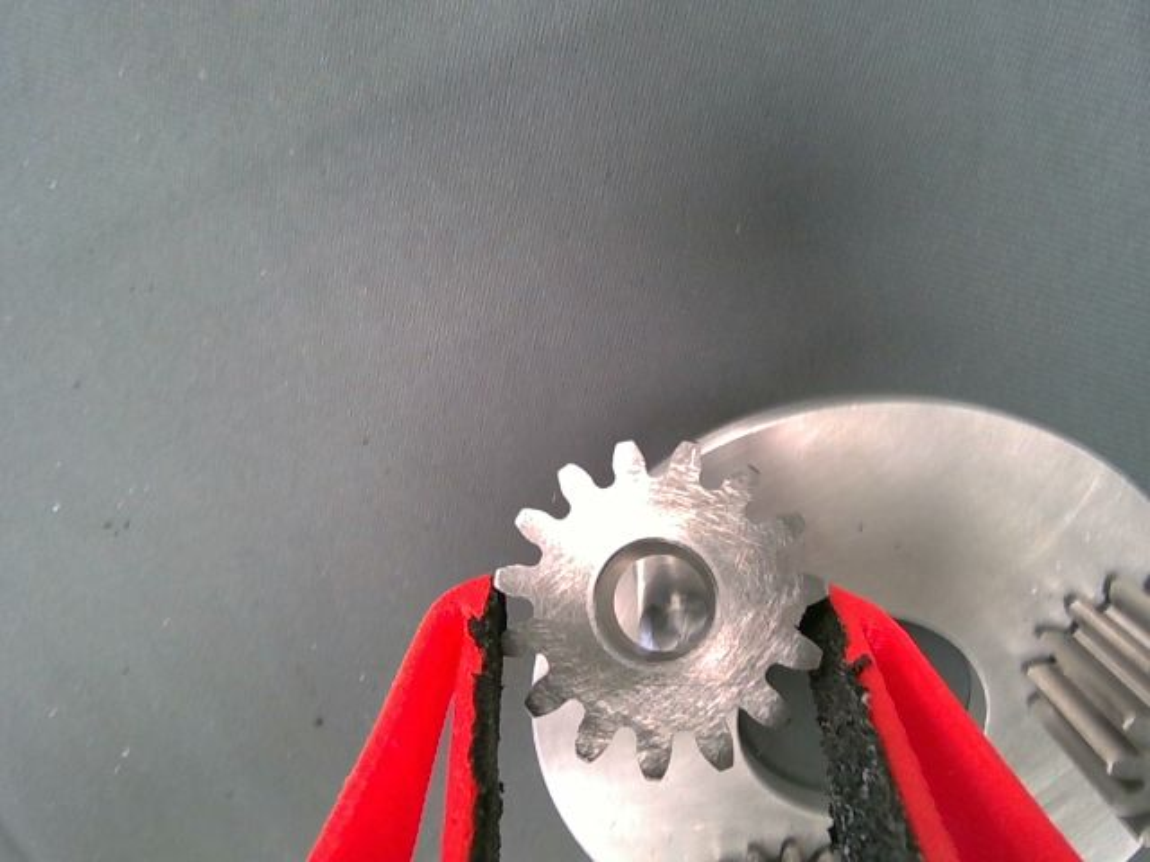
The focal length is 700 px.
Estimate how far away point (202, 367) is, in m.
0.134
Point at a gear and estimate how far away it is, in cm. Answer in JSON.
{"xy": [719, 676], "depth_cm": 8.4}
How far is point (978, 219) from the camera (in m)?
0.119
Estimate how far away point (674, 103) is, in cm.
11.6
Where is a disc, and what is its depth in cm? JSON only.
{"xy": [933, 505], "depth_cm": 12.7}
